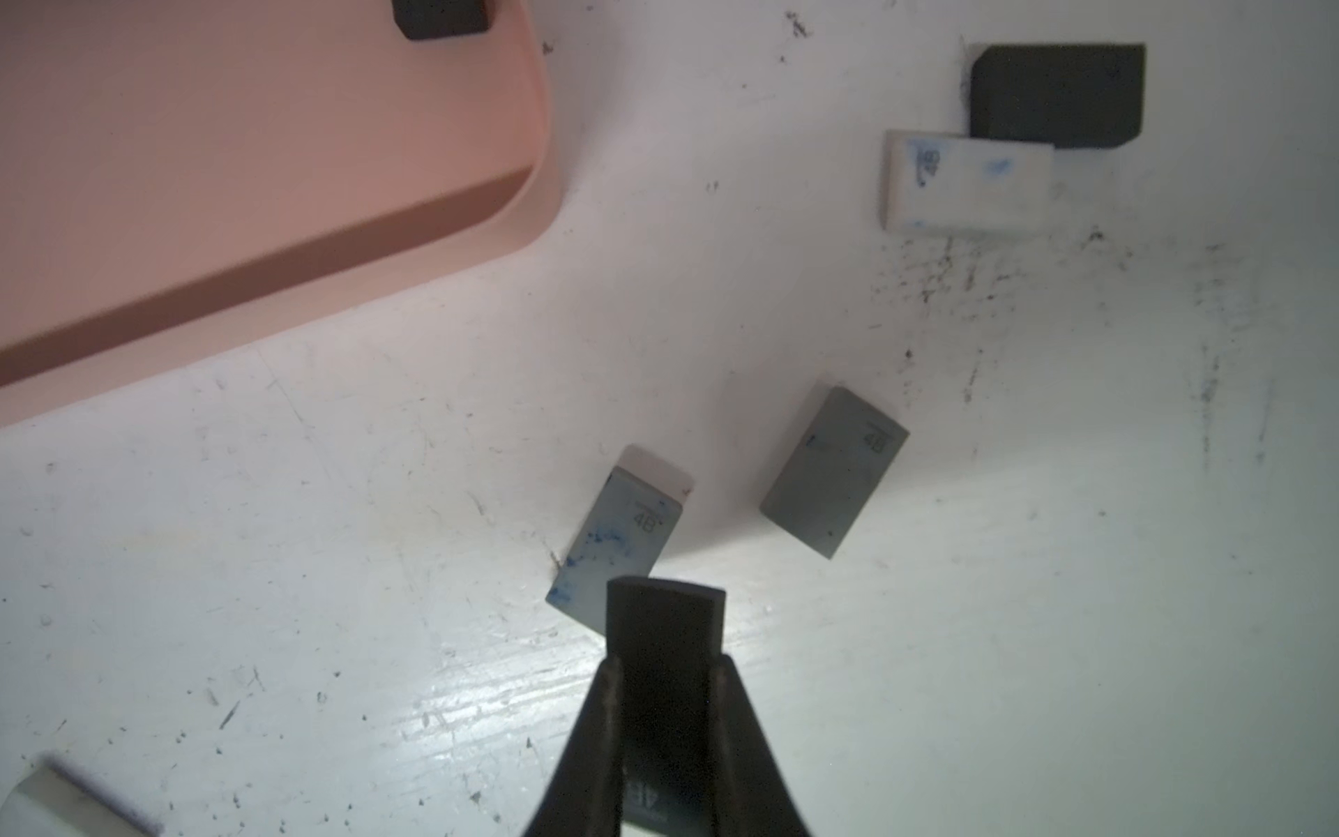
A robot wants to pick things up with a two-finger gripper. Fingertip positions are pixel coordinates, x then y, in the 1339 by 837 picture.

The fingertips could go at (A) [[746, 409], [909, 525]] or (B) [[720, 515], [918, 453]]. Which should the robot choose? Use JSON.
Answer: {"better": "A", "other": "slips"}

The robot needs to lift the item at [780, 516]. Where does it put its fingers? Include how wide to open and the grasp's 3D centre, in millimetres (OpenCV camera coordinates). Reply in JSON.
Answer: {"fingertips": [[764, 426], [891, 512]], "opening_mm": 49, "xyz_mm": [52, 16, 150]}

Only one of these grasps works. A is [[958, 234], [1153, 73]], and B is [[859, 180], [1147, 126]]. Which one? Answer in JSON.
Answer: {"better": "B", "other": "finger_hits_object"}

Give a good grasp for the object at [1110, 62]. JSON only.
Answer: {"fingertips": [[994, 281], [1013, 20]]}

